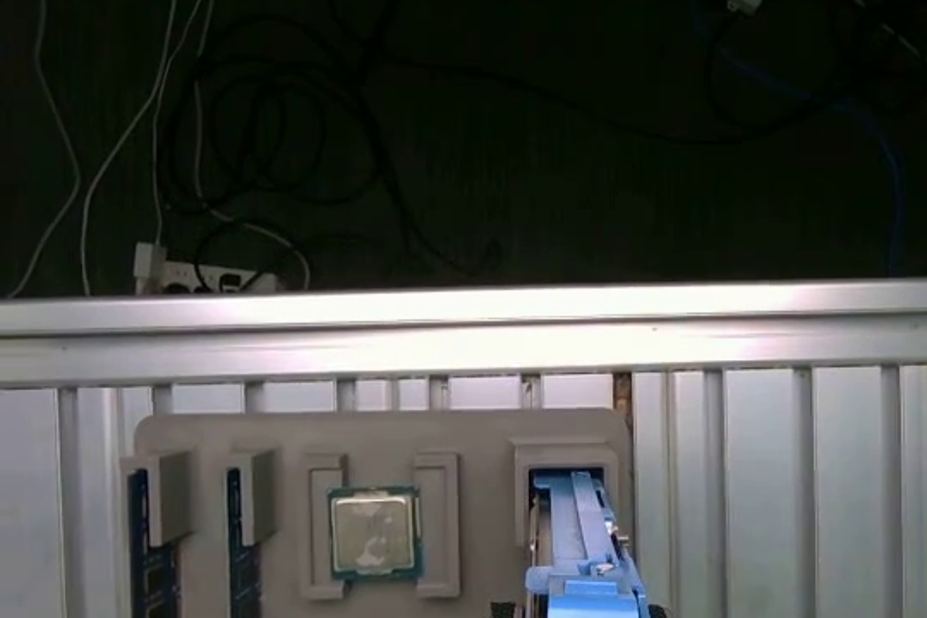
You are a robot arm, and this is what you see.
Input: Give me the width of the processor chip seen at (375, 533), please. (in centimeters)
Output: 3.6 centimeters
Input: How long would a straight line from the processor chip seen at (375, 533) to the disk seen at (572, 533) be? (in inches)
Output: 4.7 inches
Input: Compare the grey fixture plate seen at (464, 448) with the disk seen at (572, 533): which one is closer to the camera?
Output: The disk
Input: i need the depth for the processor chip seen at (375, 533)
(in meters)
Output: 0.275 meters
